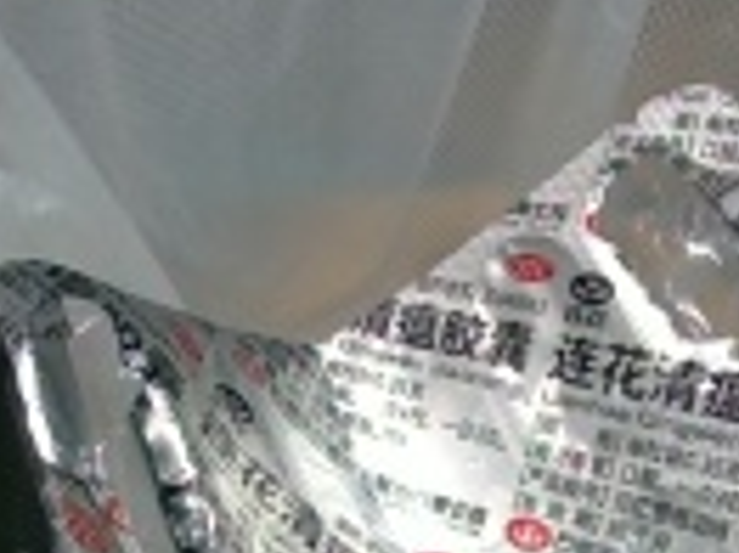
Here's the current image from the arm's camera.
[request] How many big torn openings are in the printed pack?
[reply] There are two big torn openings in the printed pack.
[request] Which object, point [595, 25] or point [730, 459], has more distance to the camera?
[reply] Point [595, 25].
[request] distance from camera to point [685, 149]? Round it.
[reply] 9 cm.
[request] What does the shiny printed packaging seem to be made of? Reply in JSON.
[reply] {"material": "foil"}
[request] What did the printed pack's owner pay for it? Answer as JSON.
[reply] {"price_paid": null, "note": "can't tell from the photo"}
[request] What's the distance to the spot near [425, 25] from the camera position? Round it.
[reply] 32 cm.
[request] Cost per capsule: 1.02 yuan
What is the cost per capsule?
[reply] The cost per capsule is 1.02 yuan.
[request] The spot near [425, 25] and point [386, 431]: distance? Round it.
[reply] 24 cm.
